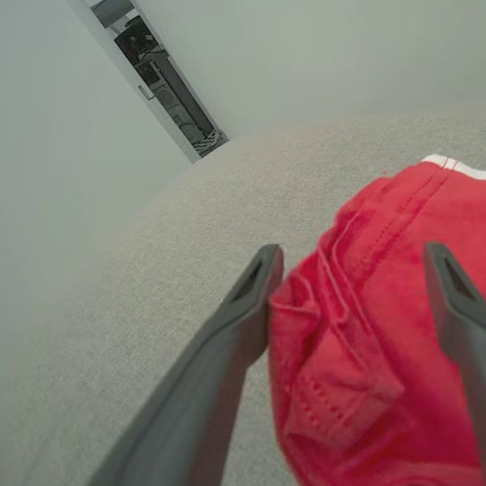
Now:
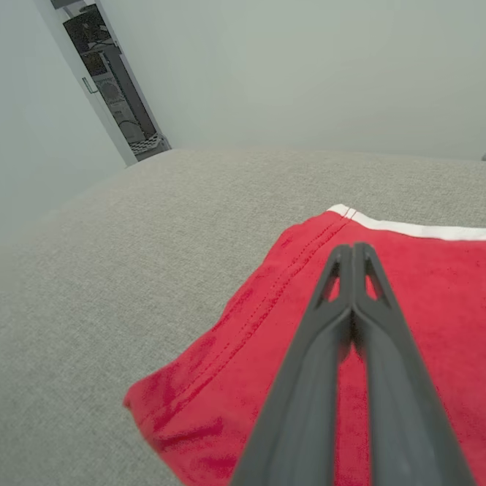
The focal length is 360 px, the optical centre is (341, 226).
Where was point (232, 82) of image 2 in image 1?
[277, 63]
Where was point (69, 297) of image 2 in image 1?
[161, 297]
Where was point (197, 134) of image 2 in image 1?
[251, 123]
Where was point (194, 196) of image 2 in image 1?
[261, 182]
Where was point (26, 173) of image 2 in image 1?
[105, 186]
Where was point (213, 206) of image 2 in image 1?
[283, 188]
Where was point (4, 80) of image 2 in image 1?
[70, 102]
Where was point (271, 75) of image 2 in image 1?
[315, 47]
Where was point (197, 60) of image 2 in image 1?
[239, 47]
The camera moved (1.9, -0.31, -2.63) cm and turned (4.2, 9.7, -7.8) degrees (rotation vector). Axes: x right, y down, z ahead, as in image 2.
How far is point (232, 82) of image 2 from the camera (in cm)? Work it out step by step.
Same point in image 1: (277, 63)
Lens distortion: small
With the camera's turn undone = (277, 63) rotated by (-4.2, -9.7, 7.8) degrees = (236, 77)
Disparity in y = 77 - 82 = -5 px, too small to triangulate
Estimated depth ≈ 85.4 cm
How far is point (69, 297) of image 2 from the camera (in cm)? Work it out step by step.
Same point in image 1: (161, 297)
Lens distortion: too large to triangulate
Estimated depth ≈ 29.2 cm
